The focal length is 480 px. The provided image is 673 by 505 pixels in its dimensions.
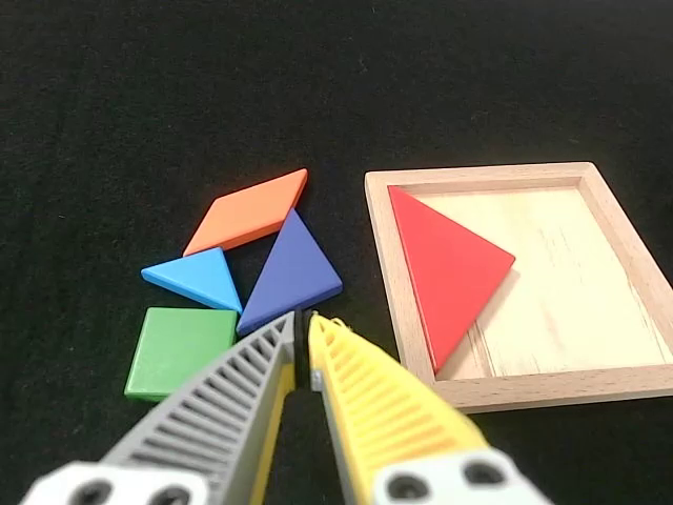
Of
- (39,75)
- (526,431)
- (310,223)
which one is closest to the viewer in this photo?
(526,431)

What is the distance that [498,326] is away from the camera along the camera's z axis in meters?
0.193

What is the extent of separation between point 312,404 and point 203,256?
0.074 meters

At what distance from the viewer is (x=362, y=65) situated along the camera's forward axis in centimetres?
29.2

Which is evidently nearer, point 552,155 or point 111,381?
point 111,381

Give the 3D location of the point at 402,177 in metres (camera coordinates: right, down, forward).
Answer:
(0.037, -0.033, 0.231)

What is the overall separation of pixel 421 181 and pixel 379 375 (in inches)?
5.67

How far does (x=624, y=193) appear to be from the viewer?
24.2cm

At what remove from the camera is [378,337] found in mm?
189

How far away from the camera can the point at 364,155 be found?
24.8 cm

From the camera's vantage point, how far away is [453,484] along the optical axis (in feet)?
0.234

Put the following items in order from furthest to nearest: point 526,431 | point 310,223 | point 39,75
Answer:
point 39,75 > point 310,223 > point 526,431

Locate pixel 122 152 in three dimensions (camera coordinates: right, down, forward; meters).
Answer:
(-0.100, -0.047, 0.238)

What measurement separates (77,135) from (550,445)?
0.252 metres

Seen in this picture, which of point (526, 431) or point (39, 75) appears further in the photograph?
point (39, 75)

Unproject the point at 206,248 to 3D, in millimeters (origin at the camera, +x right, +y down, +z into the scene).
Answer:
(-50, 1, 200)

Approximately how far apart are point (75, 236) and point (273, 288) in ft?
0.302

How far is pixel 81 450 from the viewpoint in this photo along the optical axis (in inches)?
6.27

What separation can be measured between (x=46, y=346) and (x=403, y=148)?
18.5cm

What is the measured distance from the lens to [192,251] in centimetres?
19.8

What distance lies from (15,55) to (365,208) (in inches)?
8.89

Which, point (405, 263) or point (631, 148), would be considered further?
point (631, 148)

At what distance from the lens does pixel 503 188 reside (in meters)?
0.237
